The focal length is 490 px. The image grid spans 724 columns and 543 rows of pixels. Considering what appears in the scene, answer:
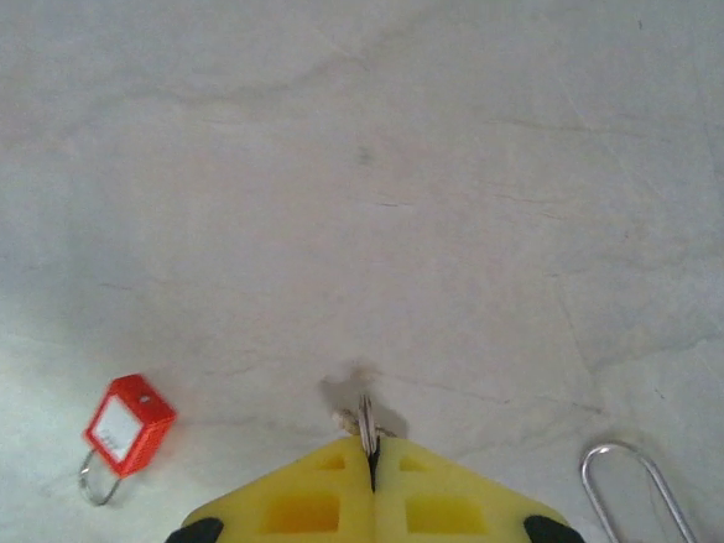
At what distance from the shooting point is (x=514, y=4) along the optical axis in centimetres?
20.9

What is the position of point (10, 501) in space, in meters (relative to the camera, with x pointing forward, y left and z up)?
(0.348, 0.256, -0.168)

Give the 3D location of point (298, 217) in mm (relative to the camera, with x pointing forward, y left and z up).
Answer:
(251, 32, 28)

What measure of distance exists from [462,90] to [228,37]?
0.136 meters

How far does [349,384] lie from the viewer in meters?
0.241

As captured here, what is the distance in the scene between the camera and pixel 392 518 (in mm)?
63

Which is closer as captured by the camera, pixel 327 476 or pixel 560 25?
pixel 327 476

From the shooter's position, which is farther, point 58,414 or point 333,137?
point 58,414

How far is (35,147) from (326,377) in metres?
0.262

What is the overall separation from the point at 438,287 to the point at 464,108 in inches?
3.19

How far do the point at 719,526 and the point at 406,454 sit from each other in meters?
0.175

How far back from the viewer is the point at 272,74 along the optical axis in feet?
0.841

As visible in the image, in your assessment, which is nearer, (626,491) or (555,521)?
(555,521)

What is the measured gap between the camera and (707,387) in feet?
0.596

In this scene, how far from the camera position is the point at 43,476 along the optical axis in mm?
333

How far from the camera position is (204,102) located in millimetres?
274

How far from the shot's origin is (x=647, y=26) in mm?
189

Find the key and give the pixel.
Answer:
[366, 423]
